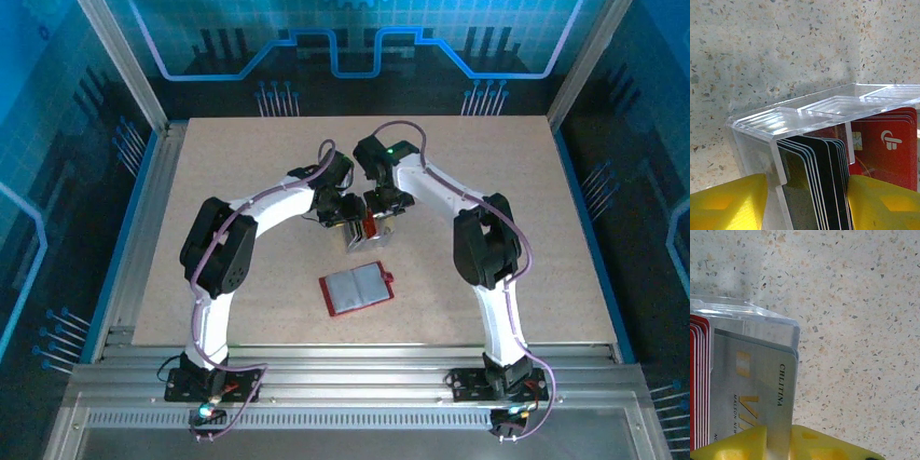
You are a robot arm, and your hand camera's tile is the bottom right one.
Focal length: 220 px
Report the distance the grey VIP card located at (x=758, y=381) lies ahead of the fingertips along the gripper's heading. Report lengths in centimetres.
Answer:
0.8 centimetres
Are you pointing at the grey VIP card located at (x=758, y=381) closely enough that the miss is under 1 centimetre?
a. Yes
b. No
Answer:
b
